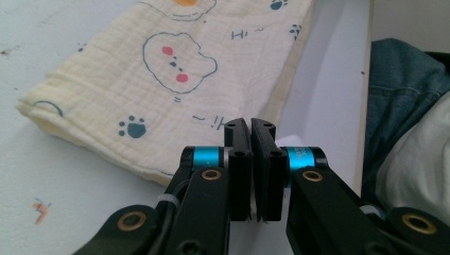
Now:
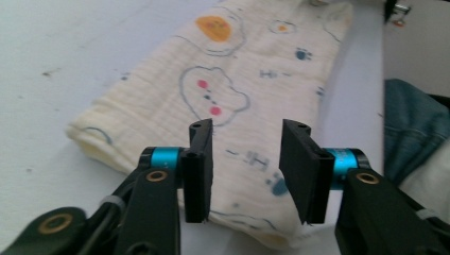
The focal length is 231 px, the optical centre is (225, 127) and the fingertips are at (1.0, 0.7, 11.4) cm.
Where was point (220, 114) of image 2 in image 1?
[186, 80]
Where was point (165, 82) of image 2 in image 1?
[124, 50]
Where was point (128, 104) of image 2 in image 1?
[84, 75]
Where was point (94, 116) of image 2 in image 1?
[46, 89]
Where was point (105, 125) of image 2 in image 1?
[57, 98]
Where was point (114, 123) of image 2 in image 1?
[67, 95]
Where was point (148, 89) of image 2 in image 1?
[105, 59]
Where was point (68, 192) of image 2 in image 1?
[28, 171]
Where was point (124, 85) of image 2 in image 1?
[80, 56]
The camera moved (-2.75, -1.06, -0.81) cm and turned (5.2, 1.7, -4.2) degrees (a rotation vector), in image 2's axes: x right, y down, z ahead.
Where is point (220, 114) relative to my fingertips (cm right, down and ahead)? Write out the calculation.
Same point in image 1: (186, 80)
Lens distortion: small
Corrected for the turn = (186, 80) rotated by (-5.2, -1.7, 4.2) degrees = (182, 98)
Parallax in x = 182 - 220 = -38 px
Pixels from centre = 182 - 225 = -43 px
Depth = (focal length × move right - pixels from centre × move ahead) / parallax = (231 × (-2.75) - (-43) × (-0.81)) / (-38) = (-635.25 - 34.83) / (-38) = -670.08 / (-38) = 17.6 cm
Right of the camera = (x - centre x) × depth / focal length = (220 - 225) × 17.6 / 231 = -0.4 cm
Down from the camera = (y - centre y) × depth / focal length = (114 - 127) × 17.6 / 231 = -1.0 cm
From the fingertips = (right, down, depth) - fingertips = (-0.4, -1.0, 17.6) - (1.0, 0.7, 11.4) = (-1.4, -1.7, 6.2) cm
Is that point where the fingertips would close? no
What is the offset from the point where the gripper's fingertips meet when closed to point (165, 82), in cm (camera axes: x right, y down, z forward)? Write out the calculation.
Same point in image 1: (124, 50)
Lens distortion: small
Corrected for the turn = (124, 50) rotated by (-5.2, -1.7, 4.2) degrees = (124, 65)
Parallax in x = 124 - 165 = -41 px
Pixels from centre = 124 - 225 = -101 px
Depth = (focal length × move right - pixels from centre × move ahead) / parallax = (231 × (-2.75) - (-101) × (-0.81)) / (-41) = (-635.25 - 81.81) / (-41) = -717.06 / (-41) = 17.5 cm
Right of the camera = (x - centre x) × depth / focal length = (165 - 225) × 17.5 / 231 = -4.5 cm
Down from the camera = (y - centre y) × depth / focal length = (82 - 127) × 17.5 / 231 = -3.4 cm
From the fingertips = (right, down, depth) - fingertips = (-4.5, -3.4, 17.5) - (1.0, 0.7, 11.4) = (-5.5, -4.1, 6.1) cm
Is that point where the fingertips would close? no
